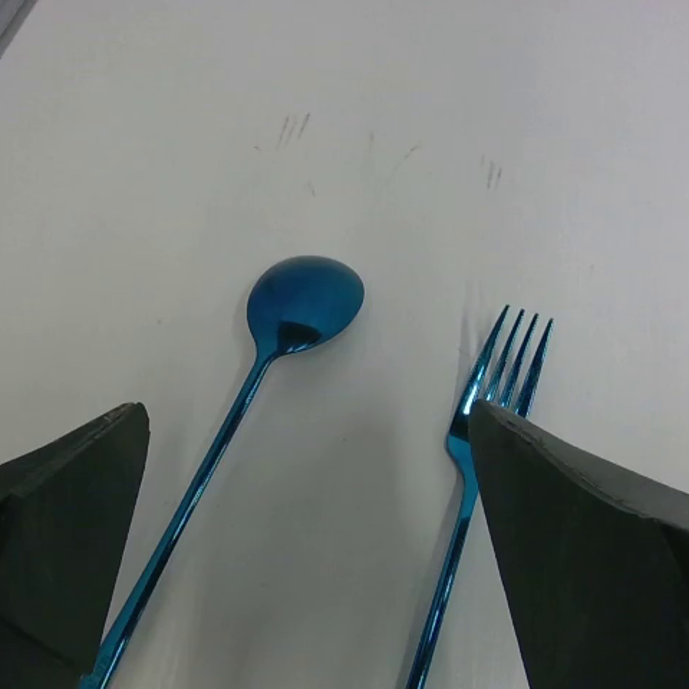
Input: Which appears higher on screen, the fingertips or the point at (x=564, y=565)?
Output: The fingertips
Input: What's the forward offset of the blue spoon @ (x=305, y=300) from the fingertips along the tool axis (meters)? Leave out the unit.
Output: 0.073
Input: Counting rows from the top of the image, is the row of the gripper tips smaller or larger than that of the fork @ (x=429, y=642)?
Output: Smaller
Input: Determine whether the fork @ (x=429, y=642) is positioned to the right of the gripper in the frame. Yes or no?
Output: Yes
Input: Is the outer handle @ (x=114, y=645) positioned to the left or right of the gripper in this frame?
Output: left
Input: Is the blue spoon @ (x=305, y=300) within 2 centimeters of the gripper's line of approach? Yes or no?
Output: No
